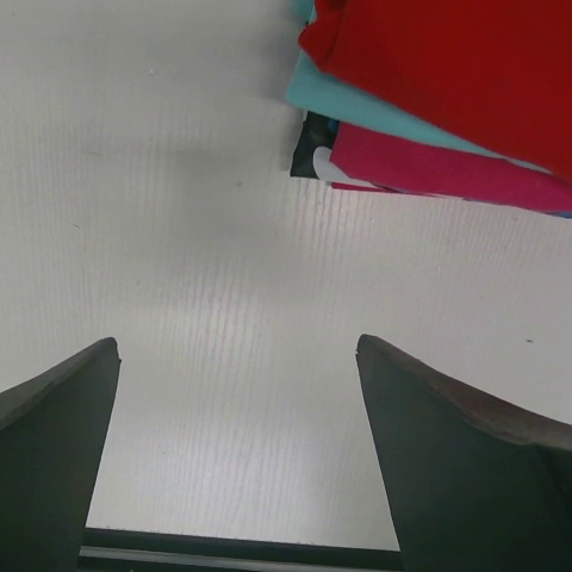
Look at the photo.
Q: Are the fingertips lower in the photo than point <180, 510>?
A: nope
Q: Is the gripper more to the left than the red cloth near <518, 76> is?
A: yep
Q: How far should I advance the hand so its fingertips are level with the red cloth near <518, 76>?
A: 8.6 cm
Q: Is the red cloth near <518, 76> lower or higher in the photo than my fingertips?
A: higher
